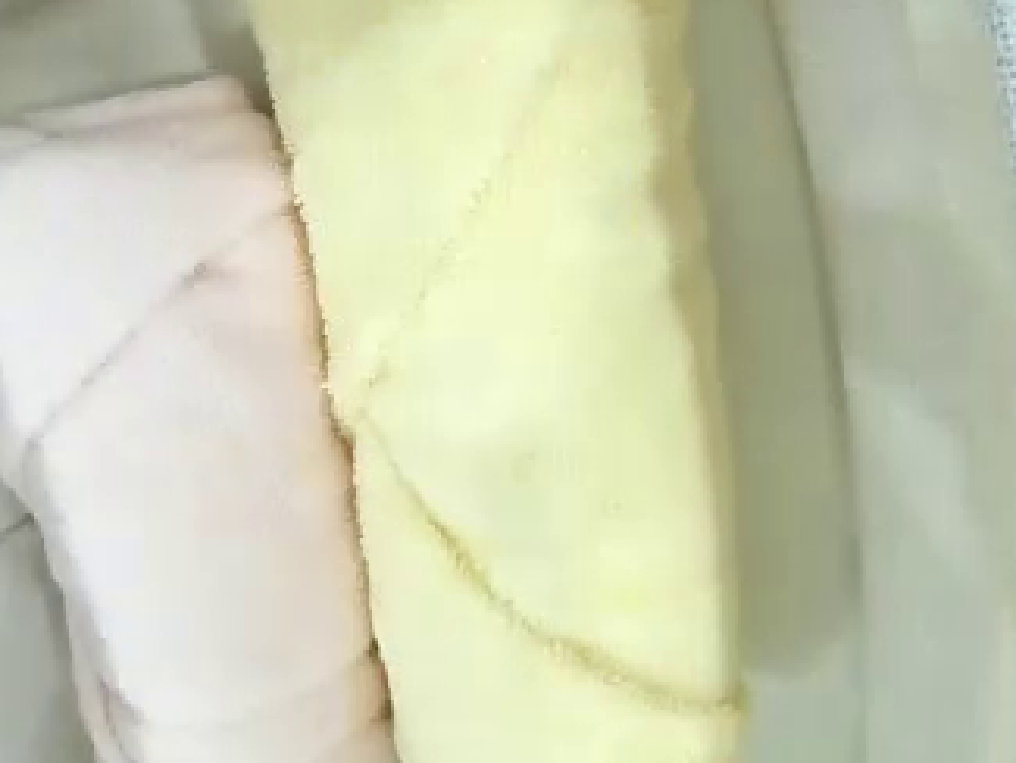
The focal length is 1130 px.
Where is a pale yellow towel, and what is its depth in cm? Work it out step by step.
Location: (520, 301)
Opposite edges: (322, 317), (704, 234)
Span in the image = √((704 − 322)² + (317 − 234)²) = 391 px
Actual span ≈ 6.9 cm
Depth = focal length × actual span ÷ span in the image = 1130 × 6.9 ÷ 391 = 19.9 cm
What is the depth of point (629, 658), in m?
0.209
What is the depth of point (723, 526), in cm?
20.9
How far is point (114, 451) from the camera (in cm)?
21.0
